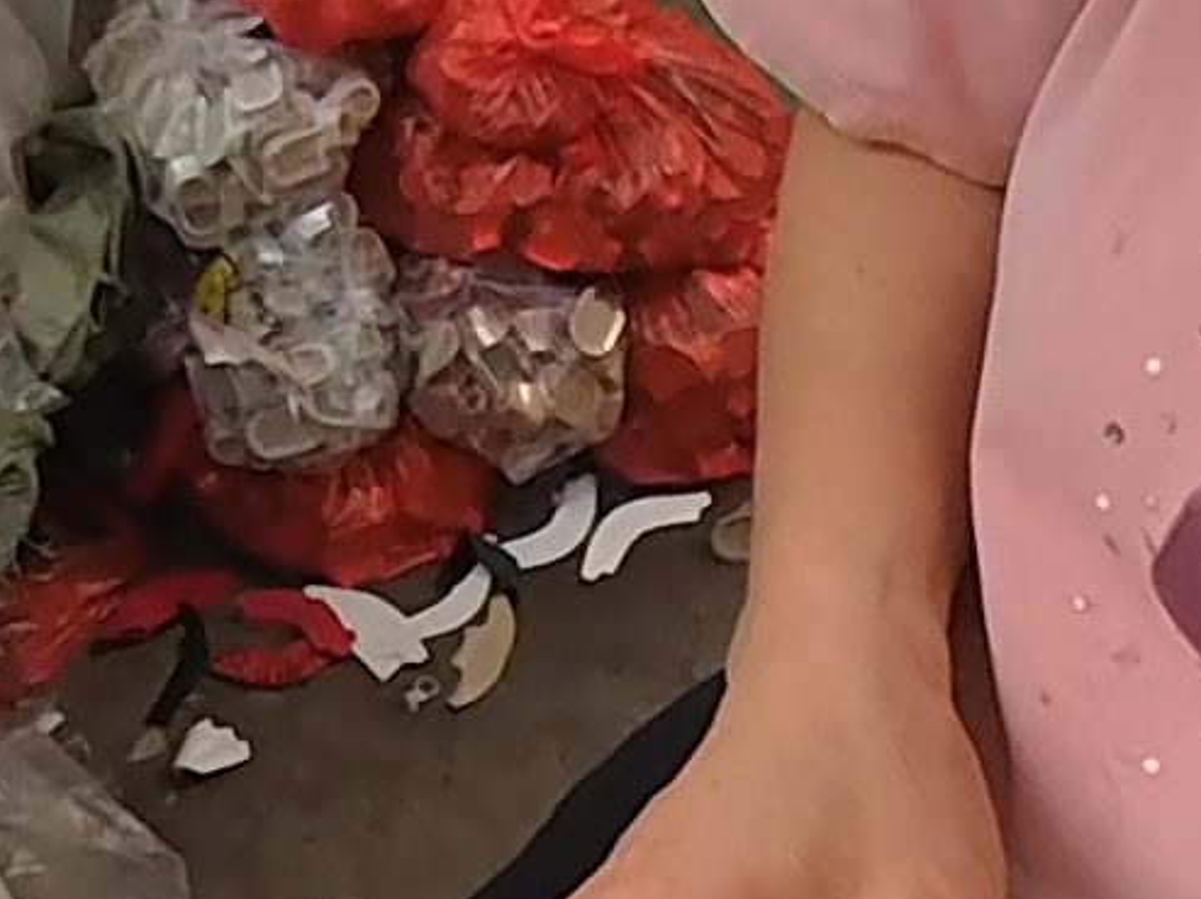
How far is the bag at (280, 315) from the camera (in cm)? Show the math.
Edges: (304, 209), (304, 468)
Actual span ≈ 21.1 cm
Span in pixels = 468 − 209 = 259 px
Focal length ≈ 1370 px
Distance from the camera = focal length × actual span / span in pixels = 1370 × 21.1 / 259 = 111.6 cm
